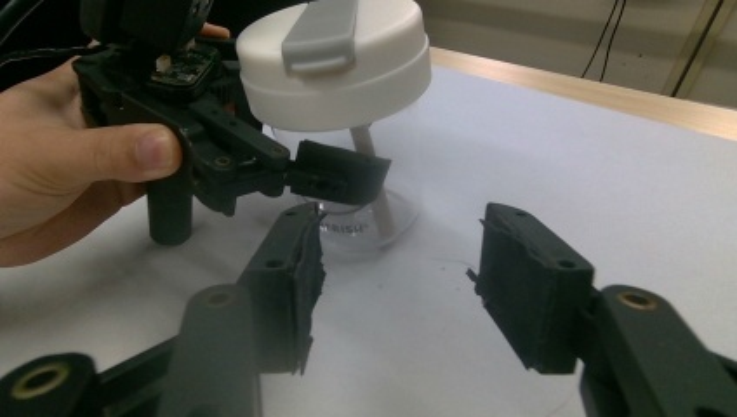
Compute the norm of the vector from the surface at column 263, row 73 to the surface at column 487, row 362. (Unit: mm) About 148 millimetres.
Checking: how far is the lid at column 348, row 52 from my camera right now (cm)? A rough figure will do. I'd estimate 13 centimetres.
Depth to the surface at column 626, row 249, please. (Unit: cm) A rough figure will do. The surface at column 626, row 249 sits about 20 centimetres away.
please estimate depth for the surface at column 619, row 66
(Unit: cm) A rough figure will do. Its depth is about 122 centimetres.
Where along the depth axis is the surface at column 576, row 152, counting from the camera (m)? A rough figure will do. Depth: 0.27 metres.
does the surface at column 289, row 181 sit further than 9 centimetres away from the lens yes
